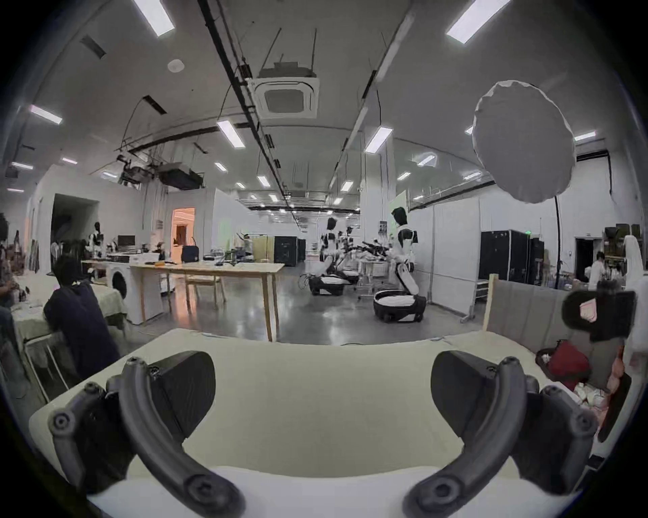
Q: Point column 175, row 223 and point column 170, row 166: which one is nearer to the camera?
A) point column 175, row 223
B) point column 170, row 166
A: B) point column 170, row 166
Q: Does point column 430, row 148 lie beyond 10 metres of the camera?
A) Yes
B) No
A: B) No
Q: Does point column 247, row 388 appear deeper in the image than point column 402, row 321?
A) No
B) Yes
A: A) No
